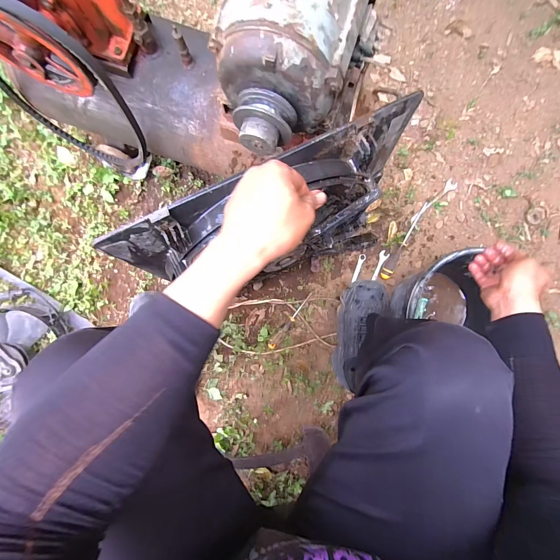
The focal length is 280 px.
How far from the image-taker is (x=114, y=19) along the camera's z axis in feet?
1.362

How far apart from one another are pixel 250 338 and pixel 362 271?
35.5cm

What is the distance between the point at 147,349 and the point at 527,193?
100.0 cm

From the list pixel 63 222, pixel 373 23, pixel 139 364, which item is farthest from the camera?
pixel 63 222

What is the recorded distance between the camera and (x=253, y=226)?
25.6 centimetres

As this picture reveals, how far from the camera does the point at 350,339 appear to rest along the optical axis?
67.3cm

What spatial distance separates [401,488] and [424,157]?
2.577 ft

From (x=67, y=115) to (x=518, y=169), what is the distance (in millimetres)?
1086

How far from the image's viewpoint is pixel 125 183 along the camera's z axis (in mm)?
743

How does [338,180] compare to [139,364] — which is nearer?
[139,364]

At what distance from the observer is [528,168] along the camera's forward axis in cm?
77.3

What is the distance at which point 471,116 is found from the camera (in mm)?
771

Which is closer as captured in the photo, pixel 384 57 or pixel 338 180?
pixel 338 180

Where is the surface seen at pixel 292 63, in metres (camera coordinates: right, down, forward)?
(0.013, -0.218, 0.285)

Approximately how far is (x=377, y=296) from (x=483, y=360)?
0.384 metres

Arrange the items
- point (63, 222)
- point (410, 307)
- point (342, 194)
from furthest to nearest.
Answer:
point (63, 222)
point (410, 307)
point (342, 194)

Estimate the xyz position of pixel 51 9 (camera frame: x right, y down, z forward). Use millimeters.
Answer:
(-286, -338, 355)

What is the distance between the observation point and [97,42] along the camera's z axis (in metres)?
0.420

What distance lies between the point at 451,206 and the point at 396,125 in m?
0.486

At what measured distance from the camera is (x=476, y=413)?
0.253 metres

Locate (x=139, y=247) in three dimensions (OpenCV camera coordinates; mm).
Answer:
(-187, -43, 378)

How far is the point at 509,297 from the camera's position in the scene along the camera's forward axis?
42.6 cm

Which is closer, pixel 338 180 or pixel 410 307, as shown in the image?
pixel 338 180
